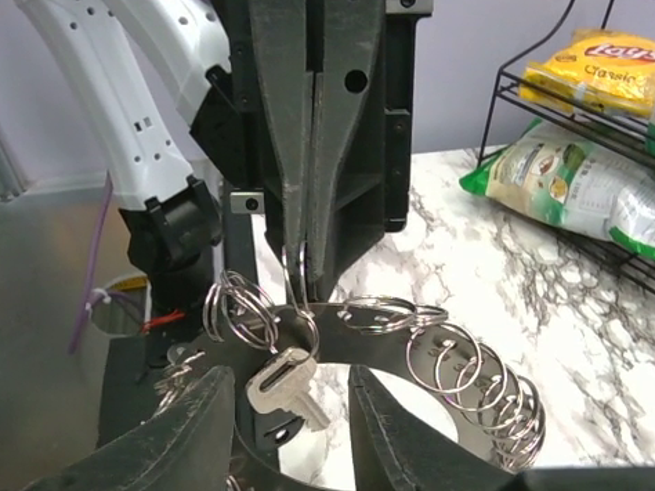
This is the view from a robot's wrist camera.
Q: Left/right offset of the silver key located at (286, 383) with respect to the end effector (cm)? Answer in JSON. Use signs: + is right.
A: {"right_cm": -0.2}
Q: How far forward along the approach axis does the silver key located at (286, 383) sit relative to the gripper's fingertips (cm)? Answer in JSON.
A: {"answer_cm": 1.1}
